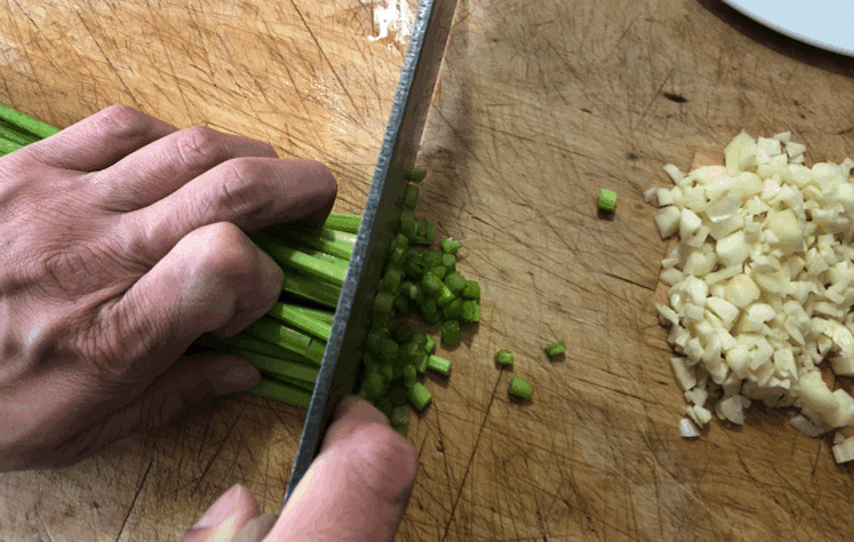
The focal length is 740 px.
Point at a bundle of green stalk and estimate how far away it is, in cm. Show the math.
Position in the image: (295, 309)
Endpoints: (264, 397), (331, 214)
Size in pixels = √((331 - 264)² + (397 - 214)²) = 195 px
Real size ≈ 5.5 cm
Depth = focal length · real size / size in pixels = 740 · 5.5 / 195 = 20.9 cm
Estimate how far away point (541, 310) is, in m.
0.226
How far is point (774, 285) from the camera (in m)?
0.221
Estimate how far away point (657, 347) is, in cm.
22.6
